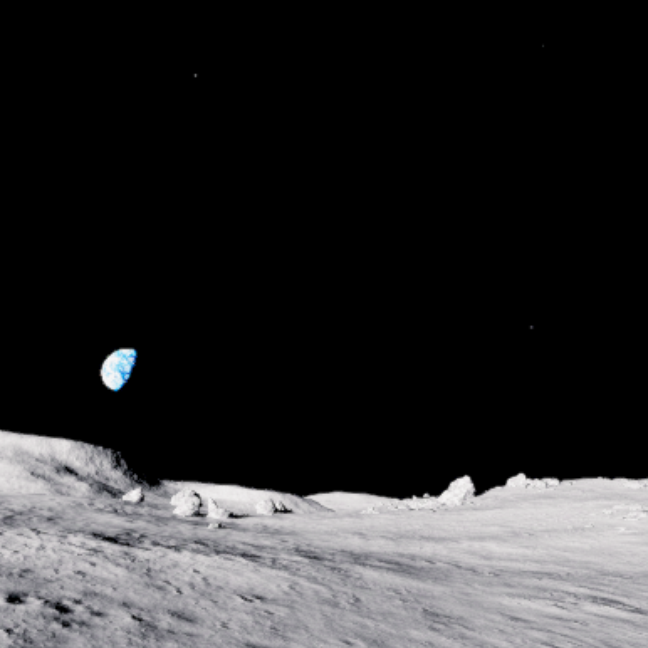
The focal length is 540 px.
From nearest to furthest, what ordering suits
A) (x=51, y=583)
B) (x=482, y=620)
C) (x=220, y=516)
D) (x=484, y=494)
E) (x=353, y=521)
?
(x=51, y=583)
(x=482, y=620)
(x=353, y=521)
(x=220, y=516)
(x=484, y=494)

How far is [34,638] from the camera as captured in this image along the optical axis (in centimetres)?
823

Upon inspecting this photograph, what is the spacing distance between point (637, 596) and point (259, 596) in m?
14.8

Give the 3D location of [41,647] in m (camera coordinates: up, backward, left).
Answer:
(-5.47, -7.87, 4.74)

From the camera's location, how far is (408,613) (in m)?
14.3

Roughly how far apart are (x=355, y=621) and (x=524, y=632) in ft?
14.2

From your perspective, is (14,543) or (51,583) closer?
(51,583)

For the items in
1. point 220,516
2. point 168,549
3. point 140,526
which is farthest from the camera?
point 220,516

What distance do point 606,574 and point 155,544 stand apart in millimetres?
21070

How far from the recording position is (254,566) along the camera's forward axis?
19.9 metres

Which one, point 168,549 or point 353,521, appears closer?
point 168,549

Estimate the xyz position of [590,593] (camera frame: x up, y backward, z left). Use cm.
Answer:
(-1025, -2055, -970)

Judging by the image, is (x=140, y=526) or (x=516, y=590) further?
(x=140, y=526)

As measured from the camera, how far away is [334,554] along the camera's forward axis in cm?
2756

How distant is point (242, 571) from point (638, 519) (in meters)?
34.6

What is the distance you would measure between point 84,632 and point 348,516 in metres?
50.6

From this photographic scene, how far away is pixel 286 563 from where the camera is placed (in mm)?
21895

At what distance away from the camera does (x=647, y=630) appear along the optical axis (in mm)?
15205

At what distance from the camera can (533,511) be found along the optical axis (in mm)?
48012

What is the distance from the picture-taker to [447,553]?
105ft

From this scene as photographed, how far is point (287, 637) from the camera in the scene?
417 inches

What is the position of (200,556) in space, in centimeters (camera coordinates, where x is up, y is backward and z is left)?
(-998, -2117, 525)

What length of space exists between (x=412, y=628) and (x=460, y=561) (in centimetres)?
1731
